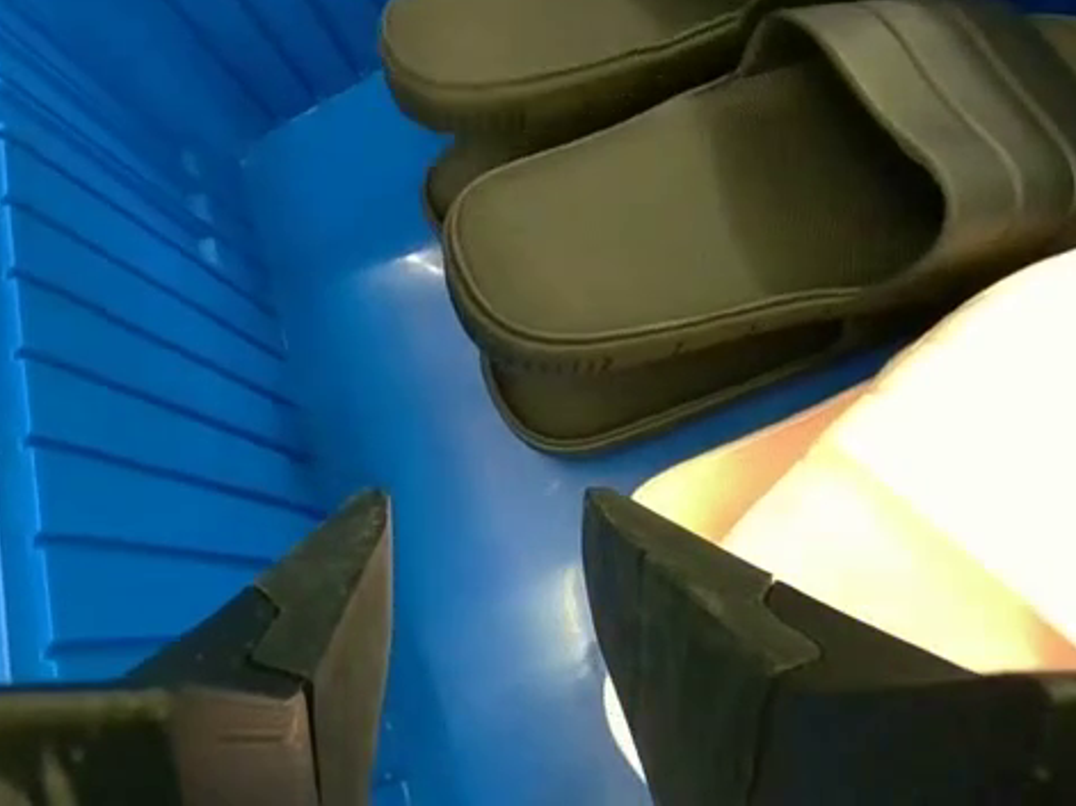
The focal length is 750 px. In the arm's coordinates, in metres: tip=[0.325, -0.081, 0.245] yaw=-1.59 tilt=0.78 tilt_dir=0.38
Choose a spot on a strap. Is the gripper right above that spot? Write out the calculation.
Strap: at (951, 67)
Going straight down, the gripper lands at: (654, 611)
Error right in the image ≈ 0.114 m
Error up in the image ≈ 0.153 m
Image right, in the arm's axes = (cos(yaw), sin(yaw)) = (cos(-1.59), sin(-1.59)) = (-0.019, -1.000)
Image up, in the arm's axes = (-sin(yaw), cos(yaw)) = (1.000, -0.019)
Move = error right × image right + error up × image up = 0.114 × (-0.019, -1.000) + 0.153 × (1.000, -0.019) = (0.151, -0.117) m
Target = tip + move = (0.325, -0.081) + (0.151, -0.117) = (0.476, -0.198) m
Distance to move = √(0.151² + (-0.117)²) = 0.191 m
Lined up (within 0.02 m)? 0.191 ≥ 0.02, so no
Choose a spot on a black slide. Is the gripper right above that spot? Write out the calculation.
Black slide: at (921, 147)
Going straight down, the gripper lands at: (654, 611)
Error right in the image ≈ 0.100 m
Error up in the image ≈ 0.123 m
Image right, in the arm's axes = (cos(yaw), sin(yaw)) = (cos(-1.59), sin(-1.59)) = (-0.019, -1.000)
Image up, in the arm's axes = (-sin(yaw), cos(yaw)) = (1.000, -0.019)
Move = error right × image right + error up × image up = 0.100 × (-0.019, -1.000) + 0.123 × (1.000, -0.019) = (0.121, -0.102) m
Target = tip + move = (0.325, -0.081) + (0.121, -0.102) = (0.446, -0.183) m
Distance to move = √(0.121² + (-0.102)²) = 0.158 m
Lined up (within 0.02 m)? 0.158 ≥ 0.02, so no
